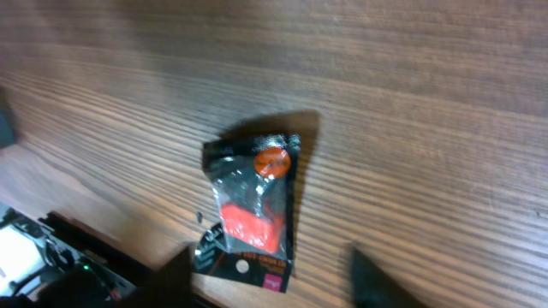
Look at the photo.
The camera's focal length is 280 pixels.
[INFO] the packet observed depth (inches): 6
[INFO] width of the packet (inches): 2
